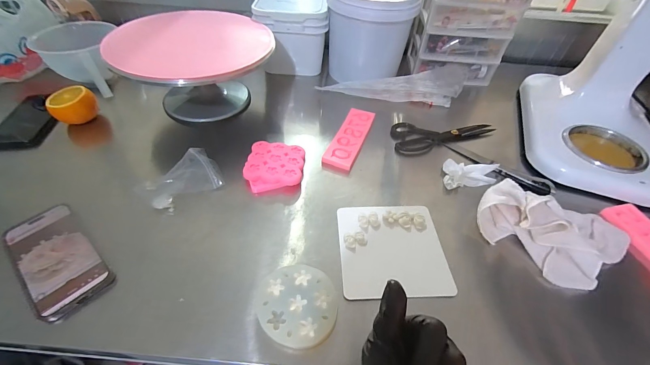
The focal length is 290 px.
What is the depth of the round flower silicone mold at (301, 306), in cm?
34.5
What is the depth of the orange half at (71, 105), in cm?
54.4
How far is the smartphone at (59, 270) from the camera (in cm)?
37.2
